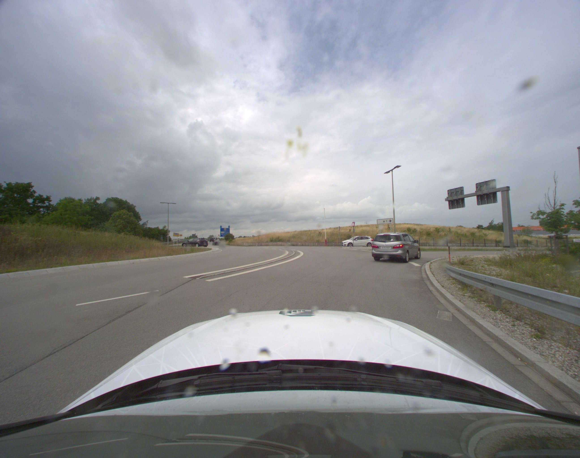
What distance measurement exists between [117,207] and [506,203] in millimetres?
81350

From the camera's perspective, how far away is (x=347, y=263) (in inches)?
437

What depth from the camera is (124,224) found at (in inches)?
1879

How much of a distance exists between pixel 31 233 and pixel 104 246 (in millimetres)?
3964

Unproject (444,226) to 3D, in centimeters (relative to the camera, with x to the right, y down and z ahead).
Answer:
(4135, -26, 5963)

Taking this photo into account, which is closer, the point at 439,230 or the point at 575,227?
the point at 575,227

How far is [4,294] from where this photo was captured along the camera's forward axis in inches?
234

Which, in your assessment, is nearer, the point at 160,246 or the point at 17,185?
the point at 160,246

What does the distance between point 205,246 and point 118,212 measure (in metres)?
32.6

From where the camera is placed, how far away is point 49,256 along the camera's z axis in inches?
523

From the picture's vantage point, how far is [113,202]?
5900 centimetres

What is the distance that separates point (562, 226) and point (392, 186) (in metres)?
11.3

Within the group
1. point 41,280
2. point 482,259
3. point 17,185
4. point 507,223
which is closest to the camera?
point 41,280

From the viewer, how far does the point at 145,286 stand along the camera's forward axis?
672cm

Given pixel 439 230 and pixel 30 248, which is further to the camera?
pixel 439 230

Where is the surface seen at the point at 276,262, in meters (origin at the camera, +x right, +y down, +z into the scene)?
(-0.93, 1.89, 11.79)

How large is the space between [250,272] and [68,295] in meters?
5.15

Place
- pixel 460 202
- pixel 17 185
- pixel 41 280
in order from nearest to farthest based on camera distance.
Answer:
pixel 41 280
pixel 460 202
pixel 17 185

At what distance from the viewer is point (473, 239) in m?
48.7

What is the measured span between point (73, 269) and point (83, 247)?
24.2ft

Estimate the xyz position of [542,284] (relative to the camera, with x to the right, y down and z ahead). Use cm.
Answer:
(704, 159, 616)

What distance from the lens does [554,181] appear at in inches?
543

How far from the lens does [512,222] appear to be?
1005 inches
